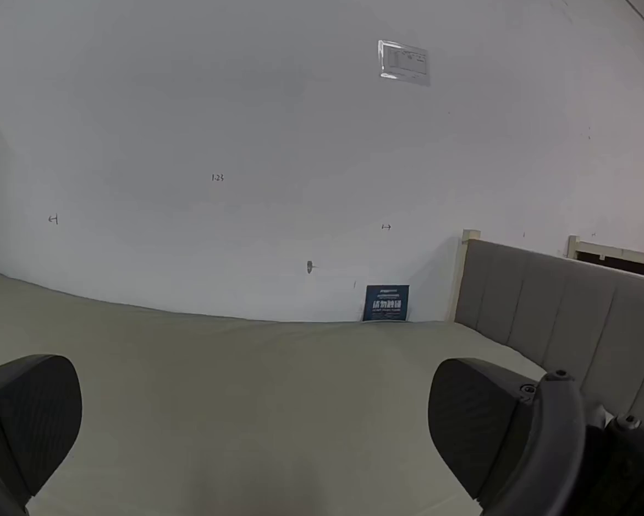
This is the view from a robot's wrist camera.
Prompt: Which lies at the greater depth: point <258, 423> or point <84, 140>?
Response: point <84, 140>

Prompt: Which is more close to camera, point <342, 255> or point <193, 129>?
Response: point <193, 129>

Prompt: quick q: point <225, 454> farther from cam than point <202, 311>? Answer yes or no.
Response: no

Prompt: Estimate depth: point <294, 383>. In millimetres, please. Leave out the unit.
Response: 680

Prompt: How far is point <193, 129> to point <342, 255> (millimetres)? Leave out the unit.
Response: 673

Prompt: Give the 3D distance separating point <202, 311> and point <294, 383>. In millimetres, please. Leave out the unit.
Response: 511

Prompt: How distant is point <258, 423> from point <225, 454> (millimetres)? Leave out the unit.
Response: 101

